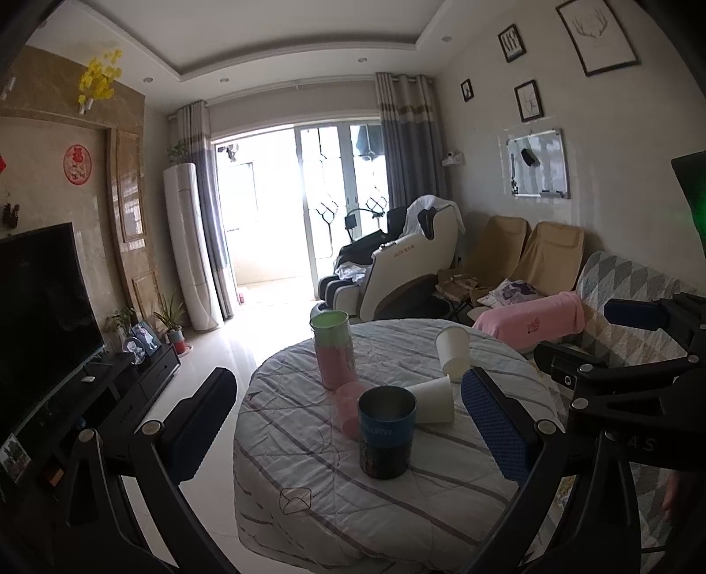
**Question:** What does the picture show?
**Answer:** It shows a home interior seen past black gripper jaws, with a group of cups on a covered table in front.

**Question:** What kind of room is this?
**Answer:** It is a living room with a television, seating and a cloth-covered table.

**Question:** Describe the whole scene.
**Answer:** Several cups stand or lie on a table with a striped, quilted cover, with black gripper parts in the foreground. Behind it are a massage chair, two tan chairs and a sofa, with a TV on the left. Bright light comes through glass doors between grey curtains at the back.

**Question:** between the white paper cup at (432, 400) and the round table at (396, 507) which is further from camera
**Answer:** white paper cup

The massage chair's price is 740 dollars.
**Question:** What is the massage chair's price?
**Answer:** 740 dollars

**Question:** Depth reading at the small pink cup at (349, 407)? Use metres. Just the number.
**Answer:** 0.35

